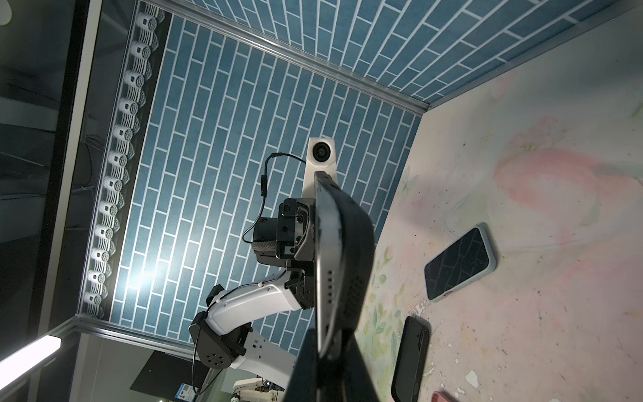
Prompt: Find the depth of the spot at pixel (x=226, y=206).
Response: Somewhere near 770mm.

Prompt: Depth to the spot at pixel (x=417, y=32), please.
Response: It's roughly 460mm from the lens.

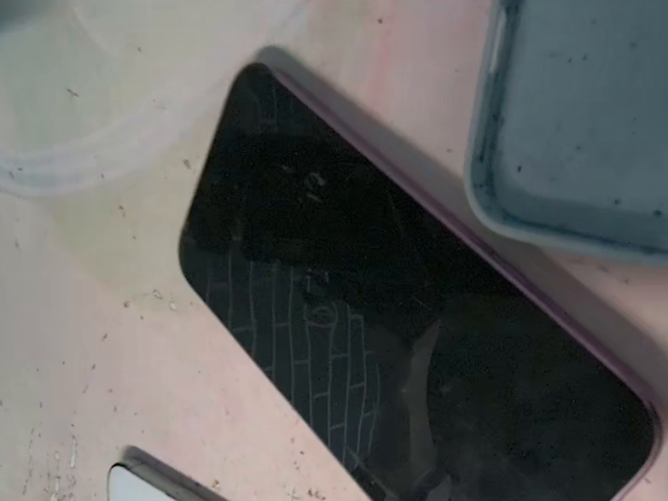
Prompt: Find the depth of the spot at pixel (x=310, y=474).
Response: Somewhere near 183mm.

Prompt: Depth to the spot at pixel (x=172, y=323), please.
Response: It's roughly 221mm from the lens.

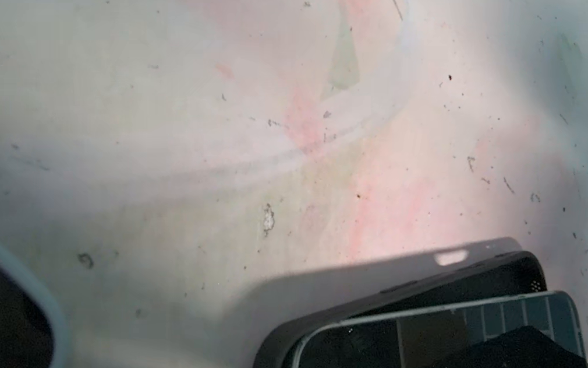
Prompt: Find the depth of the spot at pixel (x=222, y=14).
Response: Somewhere near 118mm.

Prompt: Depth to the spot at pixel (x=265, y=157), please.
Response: It's roughly 115mm from the lens.

